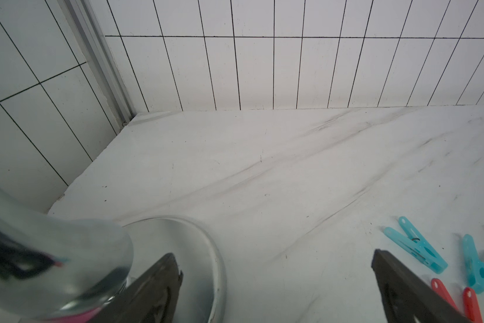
Question: At what distance from the camera does the red clothespin at (470, 297) appear? Use a full sentence.
Answer: The camera depth at the red clothespin at (470, 297) is 17.2 centimeters.

Question: Estimate the vertical offset, in the gripper's own frame, from the end-effector axis to the red clothespin at (470, 297). Use a full sentence.
Answer: In the gripper frame, the red clothespin at (470, 297)'s up/down displacement from the approach line is 10.0 centimeters down.

Question: the light-blue clothespin at (413, 244) less than 8 centimeters from the end effector fingertips
Yes or no?
Answer: no

Question: Which direction and how far sideways to align the fingertips with the red clothespin at (470, 297)? Use a full sentence.
Answer: To be in line with the red clothespin at (470, 297), the fingertips should slide 17.4 centimeters right.

